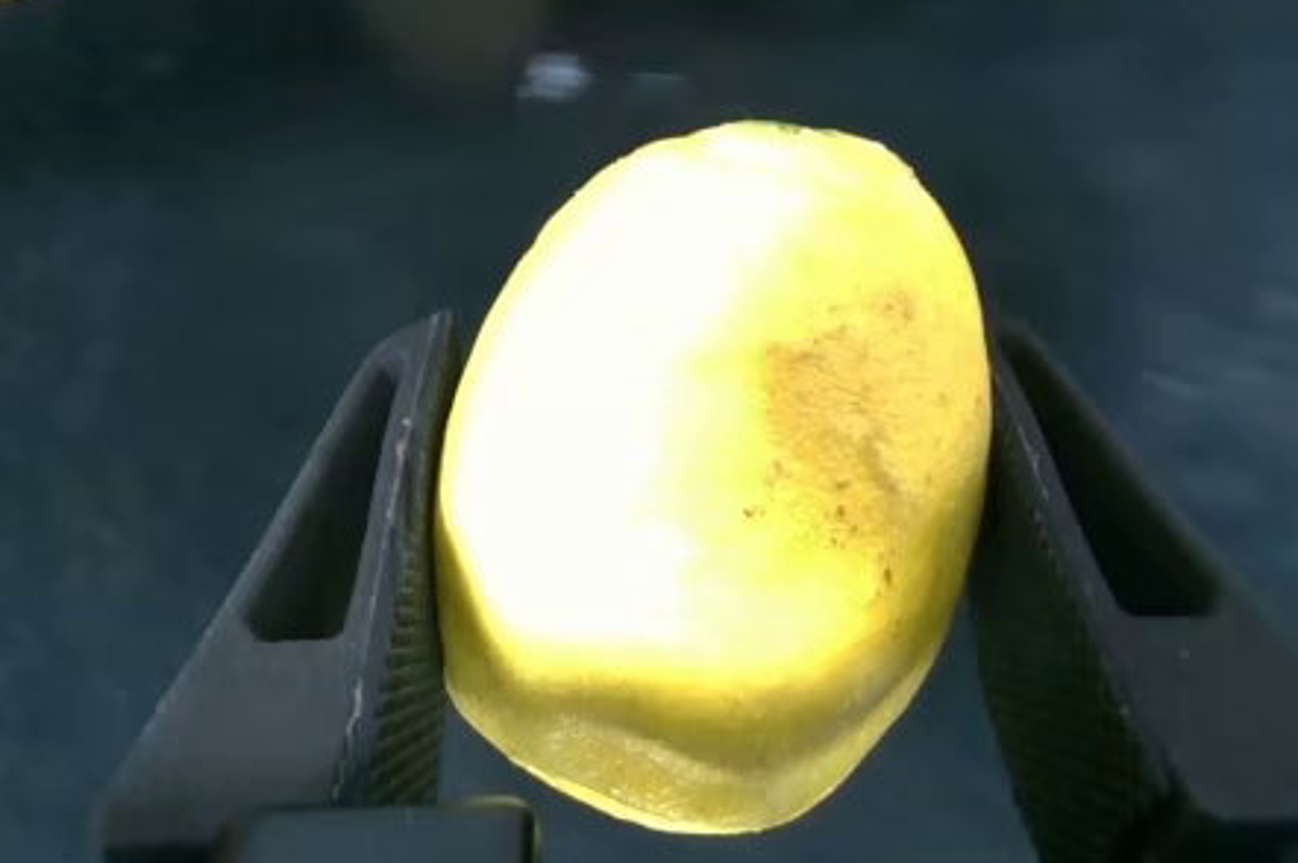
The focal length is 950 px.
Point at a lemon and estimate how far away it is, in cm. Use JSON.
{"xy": [720, 432], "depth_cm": 7.8}
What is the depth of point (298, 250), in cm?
13.9
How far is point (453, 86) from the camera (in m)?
0.136
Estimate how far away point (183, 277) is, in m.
0.138
